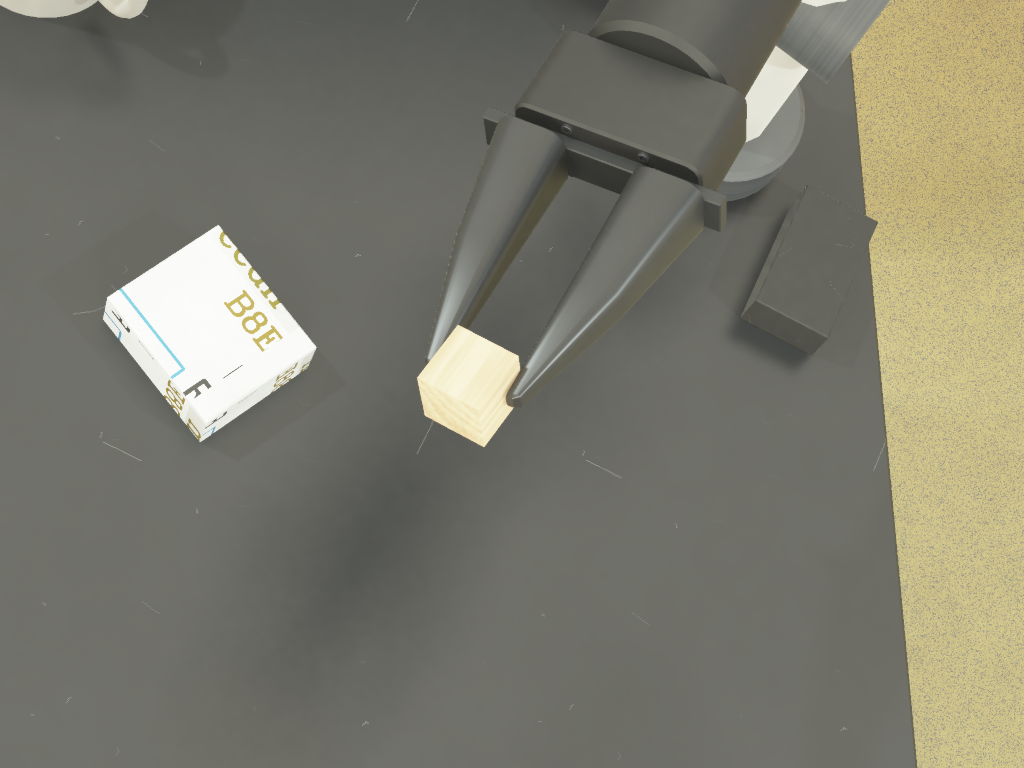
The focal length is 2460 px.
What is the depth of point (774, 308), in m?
1.32
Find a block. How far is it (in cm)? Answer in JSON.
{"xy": [468, 385], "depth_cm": 92.8}
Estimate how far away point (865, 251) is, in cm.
134.3
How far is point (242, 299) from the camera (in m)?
1.25
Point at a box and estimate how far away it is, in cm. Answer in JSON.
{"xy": [208, 332], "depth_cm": 123.5}
